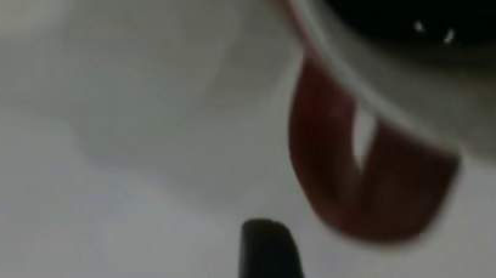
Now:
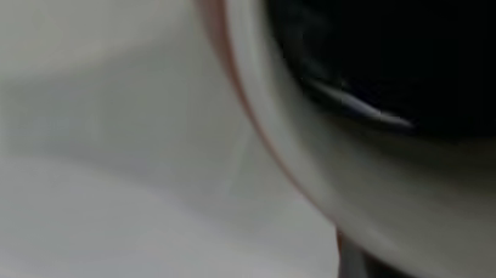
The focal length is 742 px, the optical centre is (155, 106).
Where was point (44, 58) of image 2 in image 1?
out of view
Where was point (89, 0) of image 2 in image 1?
out of view
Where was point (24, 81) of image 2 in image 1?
out of view
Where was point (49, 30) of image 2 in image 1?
out of view
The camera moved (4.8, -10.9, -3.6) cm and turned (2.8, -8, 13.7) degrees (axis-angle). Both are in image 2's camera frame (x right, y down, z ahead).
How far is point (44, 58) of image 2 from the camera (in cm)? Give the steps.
Match in image 1: out of view, so can't triangulate
Depth by eye ≈ 19.6 cm
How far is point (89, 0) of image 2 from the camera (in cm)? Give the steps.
Match in image 1: out of view, so can't triangulate
Depth by eye ≈ 18.8 cm
